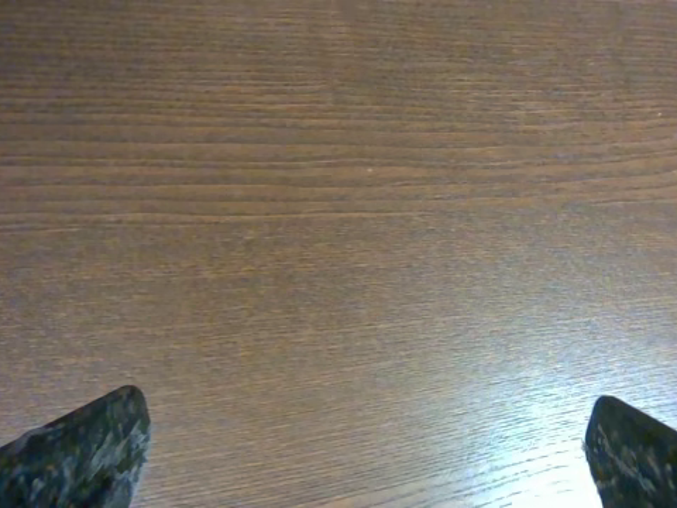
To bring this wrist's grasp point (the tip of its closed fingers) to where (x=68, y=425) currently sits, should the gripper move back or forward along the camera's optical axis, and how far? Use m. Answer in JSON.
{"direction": "back", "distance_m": 0.019}

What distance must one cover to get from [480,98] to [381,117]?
0.052 m

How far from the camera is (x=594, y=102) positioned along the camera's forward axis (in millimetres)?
229

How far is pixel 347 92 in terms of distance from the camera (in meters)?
0.214

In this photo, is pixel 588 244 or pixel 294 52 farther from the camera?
pixel 588 244

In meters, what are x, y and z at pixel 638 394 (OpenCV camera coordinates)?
(0.169, 0.079, 0.242)

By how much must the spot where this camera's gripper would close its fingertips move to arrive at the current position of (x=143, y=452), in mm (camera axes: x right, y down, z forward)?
(-47, 7, 2)

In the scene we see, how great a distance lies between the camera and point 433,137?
0.220 m

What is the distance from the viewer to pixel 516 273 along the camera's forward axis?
0.229m

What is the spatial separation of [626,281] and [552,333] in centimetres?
5.3

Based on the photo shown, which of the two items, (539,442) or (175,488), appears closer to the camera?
(175,488)

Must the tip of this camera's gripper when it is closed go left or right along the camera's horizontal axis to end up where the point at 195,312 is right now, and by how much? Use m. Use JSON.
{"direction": "left", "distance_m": 0.071}

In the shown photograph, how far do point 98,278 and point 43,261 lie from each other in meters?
0.022

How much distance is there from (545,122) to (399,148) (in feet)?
0.259

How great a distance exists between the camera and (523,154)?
0.741 feet

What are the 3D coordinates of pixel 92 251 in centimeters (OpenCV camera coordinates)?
(-10.5, -0.1, 20.5)

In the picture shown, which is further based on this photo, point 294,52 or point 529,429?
point 529,429

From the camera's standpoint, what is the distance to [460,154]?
8.74 inches

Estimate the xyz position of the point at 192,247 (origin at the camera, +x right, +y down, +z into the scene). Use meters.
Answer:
(-0.064, -0.003, 0.210)

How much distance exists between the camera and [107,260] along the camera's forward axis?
20.6 centimetres

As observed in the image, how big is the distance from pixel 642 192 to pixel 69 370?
295 mm

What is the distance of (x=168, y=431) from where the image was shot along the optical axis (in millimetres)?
213

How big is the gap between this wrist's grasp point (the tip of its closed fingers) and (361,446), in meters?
0.143

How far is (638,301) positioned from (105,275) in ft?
0.882

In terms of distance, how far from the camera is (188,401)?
21.3cm
